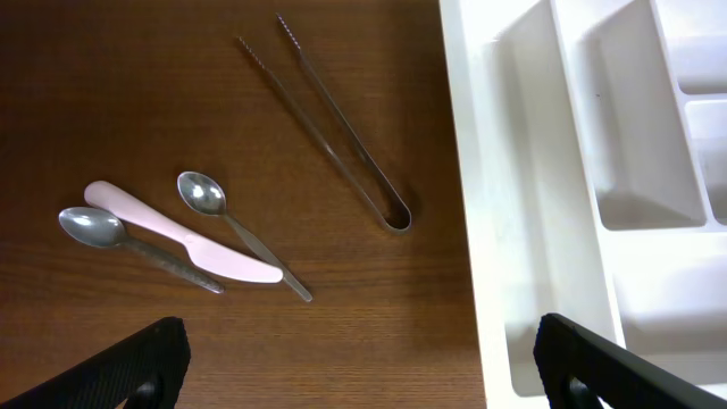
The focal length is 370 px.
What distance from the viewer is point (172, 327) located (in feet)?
0.290

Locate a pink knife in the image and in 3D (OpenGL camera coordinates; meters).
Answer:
(170,232), at (-0.153, -0.021, -0.290)

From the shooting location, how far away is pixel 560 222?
0.285 meters

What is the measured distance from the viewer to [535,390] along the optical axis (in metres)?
0.232

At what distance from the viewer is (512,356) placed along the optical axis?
0.917 feet

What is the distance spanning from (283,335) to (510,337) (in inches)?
6.84

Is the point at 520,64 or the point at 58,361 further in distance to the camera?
the point at 520,64

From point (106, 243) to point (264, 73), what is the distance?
189 mm

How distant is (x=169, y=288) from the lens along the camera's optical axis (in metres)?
0.283

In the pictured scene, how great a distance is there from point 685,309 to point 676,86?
0.175 metres

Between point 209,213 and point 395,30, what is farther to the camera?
point 395,30

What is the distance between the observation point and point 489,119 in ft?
1.058

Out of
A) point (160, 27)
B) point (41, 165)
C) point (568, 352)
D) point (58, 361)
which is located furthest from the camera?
point (160, 27)

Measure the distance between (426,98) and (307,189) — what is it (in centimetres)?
13.2

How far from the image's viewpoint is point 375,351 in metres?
0.278

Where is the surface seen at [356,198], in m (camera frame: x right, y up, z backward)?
(-0.007, 0.006, -0.304)

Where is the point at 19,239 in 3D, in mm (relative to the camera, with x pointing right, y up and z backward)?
(-272, -26, -288)

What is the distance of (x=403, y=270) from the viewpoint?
29.2 centimetres
